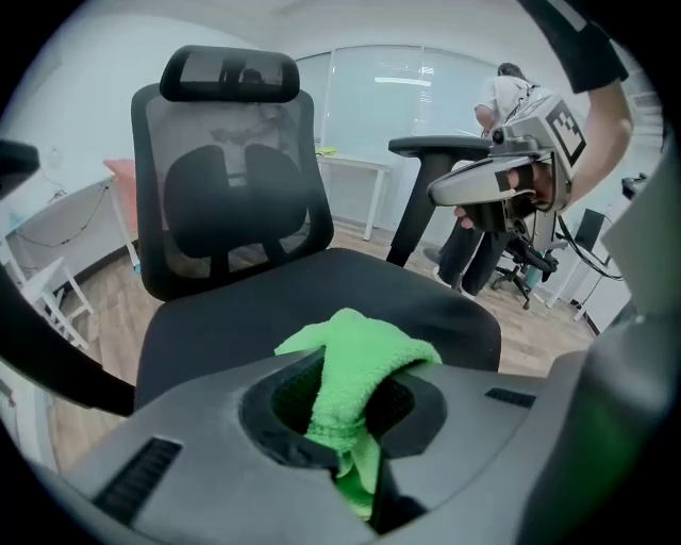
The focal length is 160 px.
(1) Find the distance between the seat near column 245, row 319 and the camera. [inches] Number only.
Solution: 8.8
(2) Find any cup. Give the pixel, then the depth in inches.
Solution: Not in this picture
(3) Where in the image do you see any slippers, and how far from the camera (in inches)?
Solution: No slippers in this image
